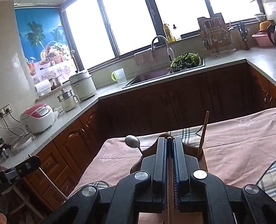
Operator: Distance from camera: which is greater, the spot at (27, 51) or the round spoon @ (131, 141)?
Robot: spot at (27, 51)
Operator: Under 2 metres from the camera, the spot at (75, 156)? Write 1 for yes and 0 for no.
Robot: 1
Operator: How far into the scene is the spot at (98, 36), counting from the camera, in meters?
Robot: 2.21
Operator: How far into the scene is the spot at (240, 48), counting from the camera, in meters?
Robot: 1.37
